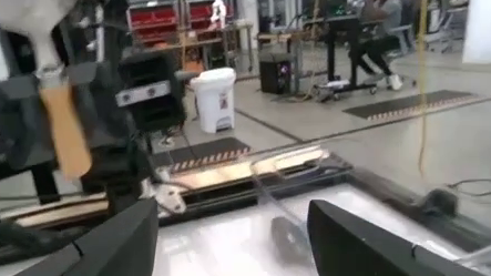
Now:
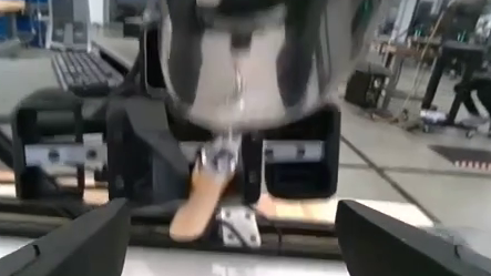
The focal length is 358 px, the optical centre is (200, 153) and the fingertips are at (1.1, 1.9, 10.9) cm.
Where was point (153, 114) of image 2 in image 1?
[25, 85]
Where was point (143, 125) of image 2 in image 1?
[16, 96]
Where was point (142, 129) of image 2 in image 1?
[17, 95]
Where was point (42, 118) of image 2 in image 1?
out of view
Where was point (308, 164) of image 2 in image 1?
[160, 99]
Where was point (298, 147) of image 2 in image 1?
[148, 89]
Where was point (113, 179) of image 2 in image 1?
[4, 141]
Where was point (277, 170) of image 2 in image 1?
[140, 112]
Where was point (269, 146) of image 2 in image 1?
[125, 93]
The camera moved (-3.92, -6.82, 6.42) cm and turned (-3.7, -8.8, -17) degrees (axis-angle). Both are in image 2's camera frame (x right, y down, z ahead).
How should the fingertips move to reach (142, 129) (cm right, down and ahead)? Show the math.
In image 1: (17, 95)
Lens distortion: small
With the camera's turn undone = (17, 95) rotated by (3.7, 8.8, 17) degrees = (105, 34)
Shift in y = 34 − 129 = -95 px
Pixels from centre = 34 − 153 = -119 px
Depth = (focal length × move down − pixels from centre × move ahead) ÷ shift = (358 × (-6.82) − (-119) × 6.42) ÷ (-95) = (-2441.56 − (-763.98)) ÷ (-95) = -1677.58 ÷ (-95) = 17.7 cm
Right of the camera = (x − centre x) × depth ÷ focal length = (142 − 200) × 17.7 ÷ 358 = -2.9 cm
Down from the camera = (y − centre y) × depth ÷ focal length = (129 − 153) × 17.7 ÷ 358 = -1.2 cm
Offset = (right, down, depth) − fingertips = (-2.9, -1.2, 17.7) − (1.1, 1.9, 10.9) = (-4.0, -3.1, 6.8) cm
Between the fingers? no
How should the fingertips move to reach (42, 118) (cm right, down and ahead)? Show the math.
In image 1: out of view, so can't triangulate
Depth ≈ 19.0 cm
Right of the camera = (x − centre x) × depth ÷ focal length = (42 − 200) × 19.0 ÷ 358 = -8.4 cm
Down from the camera = (y − centre y) × depth ÷ focal length = (118 − 153) × 19.0 ÷ 358 = -1.9 cm
Offset = (right, down, depth) − fingertips = (-8.4, -1.9, 19.0) − (1.1, 1.9, 10.9) = (-9.5, -3.8, 8.1) cm
Between the fingers? no
